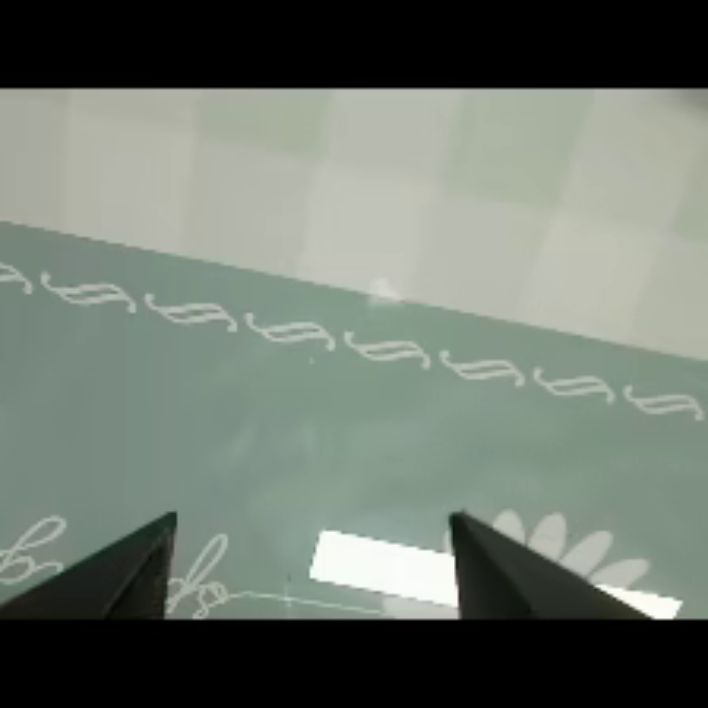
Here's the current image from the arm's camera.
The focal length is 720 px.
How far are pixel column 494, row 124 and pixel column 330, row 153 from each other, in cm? 5.3
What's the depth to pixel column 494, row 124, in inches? 9.1
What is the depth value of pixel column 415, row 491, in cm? 28.4
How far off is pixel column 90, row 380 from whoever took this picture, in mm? 266
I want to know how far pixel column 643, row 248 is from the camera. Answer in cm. 24.8
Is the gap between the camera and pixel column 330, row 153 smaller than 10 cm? no
